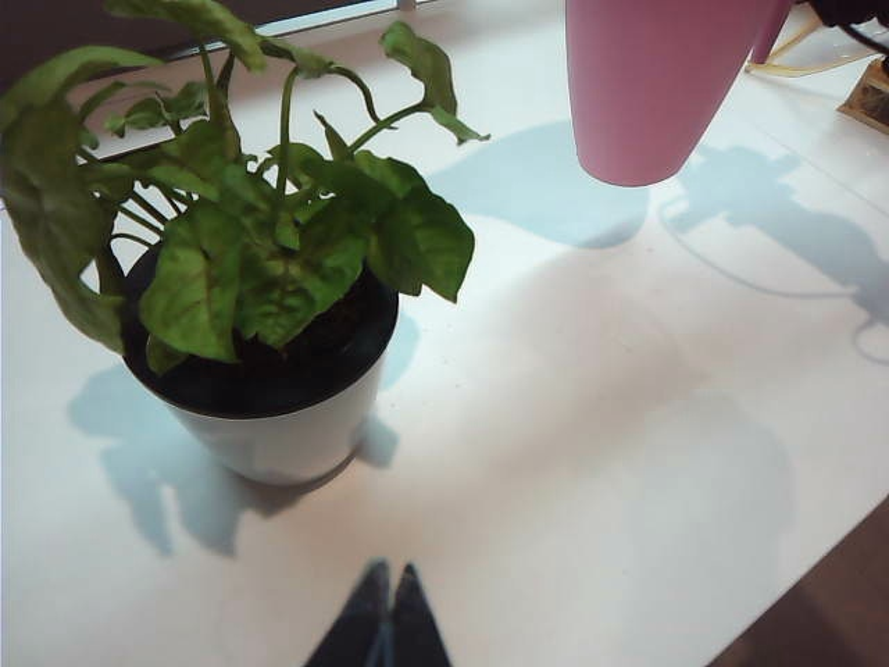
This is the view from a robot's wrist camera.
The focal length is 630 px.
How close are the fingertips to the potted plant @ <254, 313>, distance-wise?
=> around 15.3 centimeters
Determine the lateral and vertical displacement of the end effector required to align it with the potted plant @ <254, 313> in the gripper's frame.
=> left by 6.4 centimeters, then down by 2.4 centimeters
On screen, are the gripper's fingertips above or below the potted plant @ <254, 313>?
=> below
